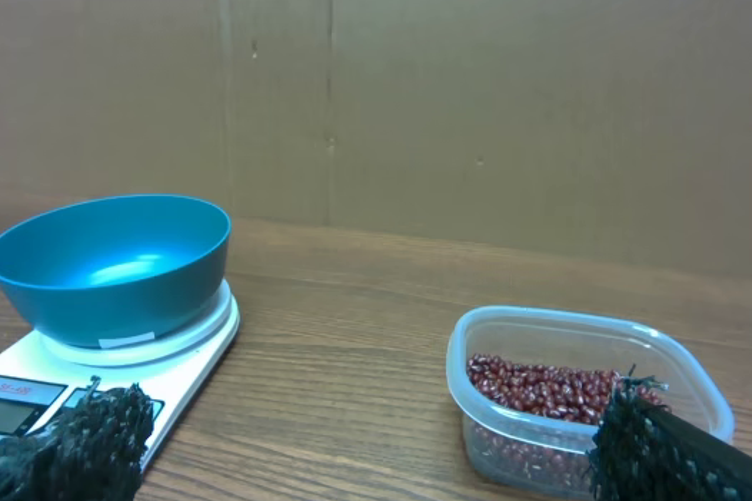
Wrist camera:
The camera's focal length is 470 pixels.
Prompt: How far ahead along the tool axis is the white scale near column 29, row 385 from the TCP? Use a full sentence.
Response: In the pointing direction, the distance still to close between the jaws and the white scale near column 29, row 385 is 0.175 m.

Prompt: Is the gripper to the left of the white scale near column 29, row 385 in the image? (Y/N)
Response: N.

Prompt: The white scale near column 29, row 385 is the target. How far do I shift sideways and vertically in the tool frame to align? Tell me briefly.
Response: Go 0.244 m left and 0.152 m down.

